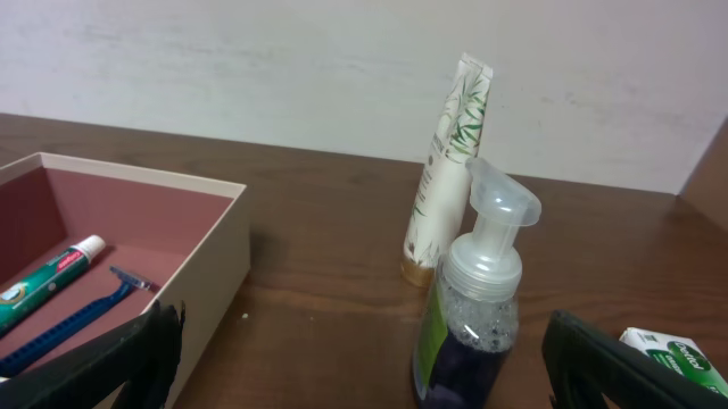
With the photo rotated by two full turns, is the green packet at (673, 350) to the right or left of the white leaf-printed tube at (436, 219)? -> right
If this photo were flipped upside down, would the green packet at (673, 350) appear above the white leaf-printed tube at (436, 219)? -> yes
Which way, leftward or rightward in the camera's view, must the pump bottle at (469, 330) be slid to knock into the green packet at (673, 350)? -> rightward
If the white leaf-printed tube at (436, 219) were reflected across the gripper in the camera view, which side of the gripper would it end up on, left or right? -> left
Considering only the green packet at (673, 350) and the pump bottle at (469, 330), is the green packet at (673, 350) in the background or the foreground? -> the background
